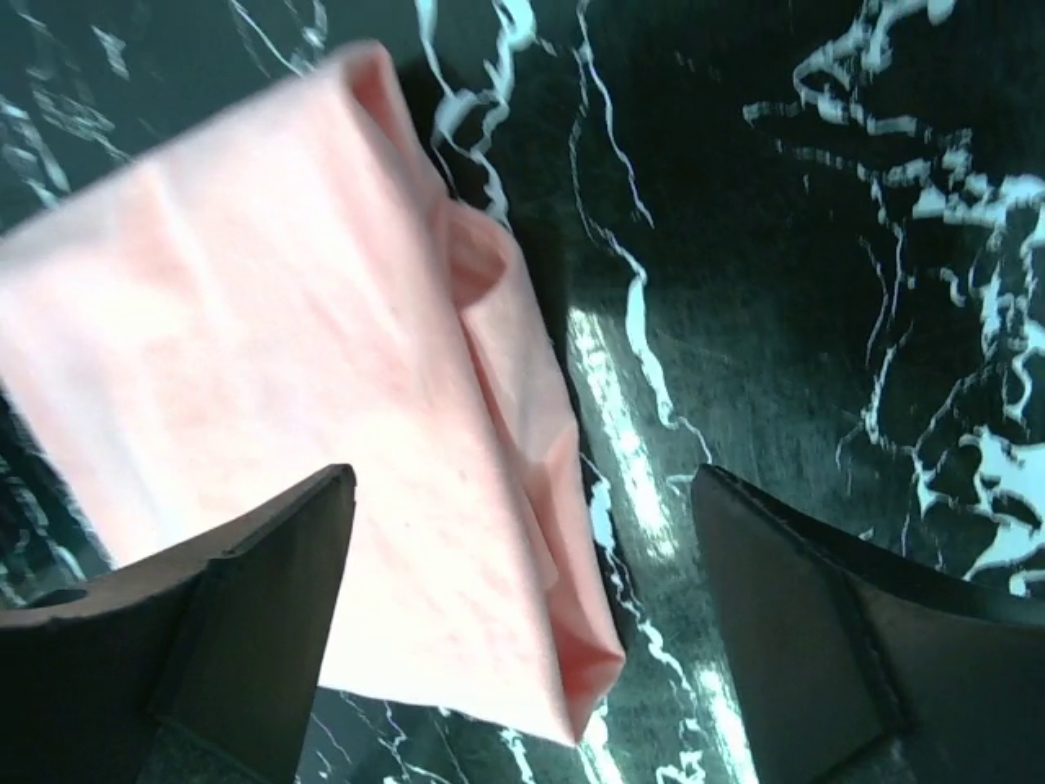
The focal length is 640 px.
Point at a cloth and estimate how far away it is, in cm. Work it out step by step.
Position in the image: (270, 302)
Edges: (163, 146), (491, 721)
Span in the image = √((491 − 163)² + (721 − 146)²) = 662 px
Actual span ≈ 23.0 cm
Depth = focal length × actual span ÷ span in the image = 640 × 23.0 ÷ 662 = 22.2 cm
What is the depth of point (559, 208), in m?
0.189
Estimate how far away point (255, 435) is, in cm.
23.3
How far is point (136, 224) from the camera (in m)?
0.226
